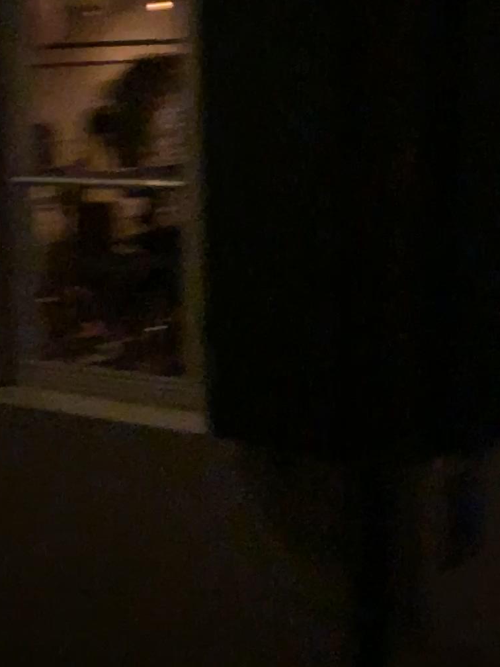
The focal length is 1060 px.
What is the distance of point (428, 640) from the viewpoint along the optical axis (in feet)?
7.39

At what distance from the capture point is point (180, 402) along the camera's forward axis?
253 cm

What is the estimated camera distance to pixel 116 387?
8.70ft

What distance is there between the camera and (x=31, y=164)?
8.97 ft

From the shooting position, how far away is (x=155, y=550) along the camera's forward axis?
2561 millimetres

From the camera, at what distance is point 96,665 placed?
2.72m

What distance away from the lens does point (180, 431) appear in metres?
2.46

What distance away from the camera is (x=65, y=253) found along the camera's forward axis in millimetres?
2899
